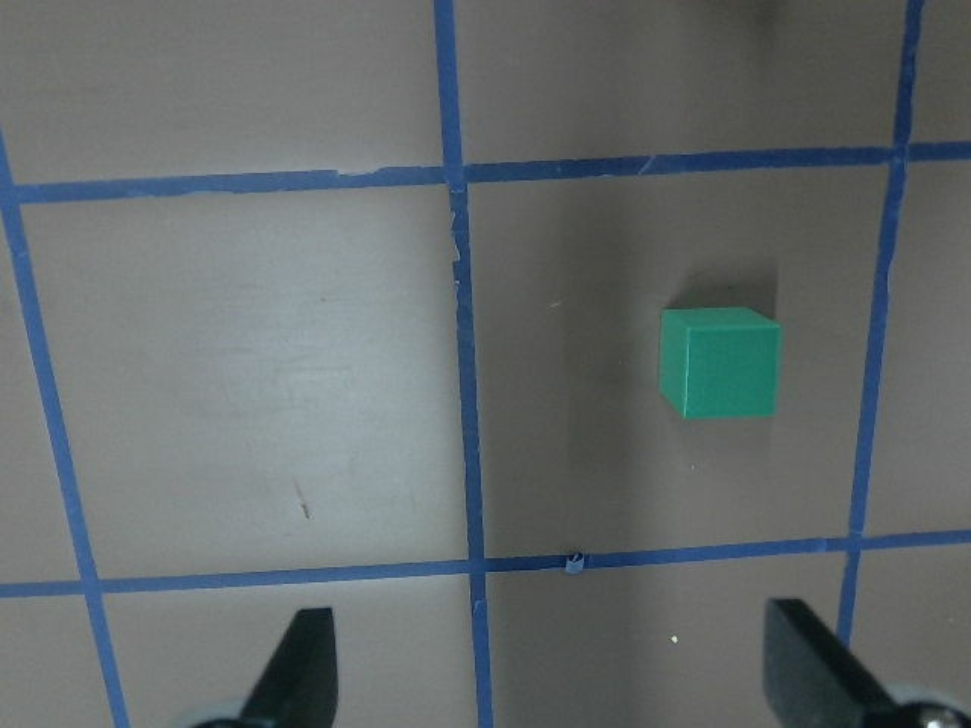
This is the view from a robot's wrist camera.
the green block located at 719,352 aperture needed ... 63 mm
